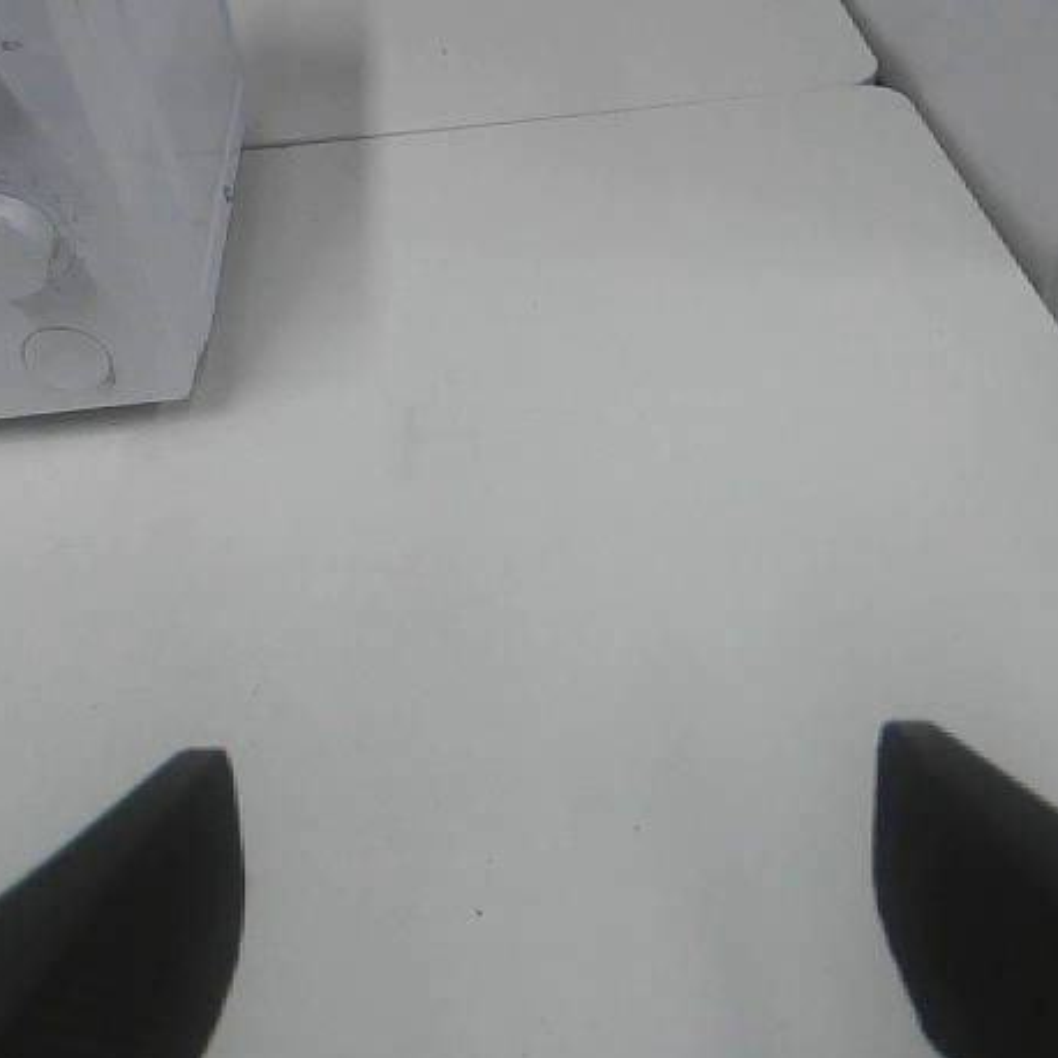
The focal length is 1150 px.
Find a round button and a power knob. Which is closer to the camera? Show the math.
Round button: pixel (61, 356), depth: about 50.4 cm
Power knob: pixel (3, 248), depth: about 44.5 cm
Depths: 44.5 < 50.4
Closer to the camera: power knob
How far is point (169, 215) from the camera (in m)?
0.518
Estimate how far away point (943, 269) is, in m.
0.595
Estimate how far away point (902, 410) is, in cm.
52.5
